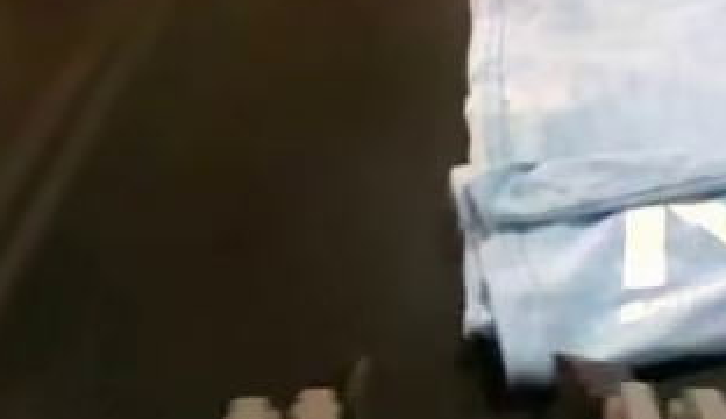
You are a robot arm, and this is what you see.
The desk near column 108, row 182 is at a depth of 43 centimeters.
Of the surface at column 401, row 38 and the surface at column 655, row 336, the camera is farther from the surface at column 401, row 38.
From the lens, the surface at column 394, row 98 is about 42 centimeters away.
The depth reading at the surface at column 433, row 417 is 26 centimeters.
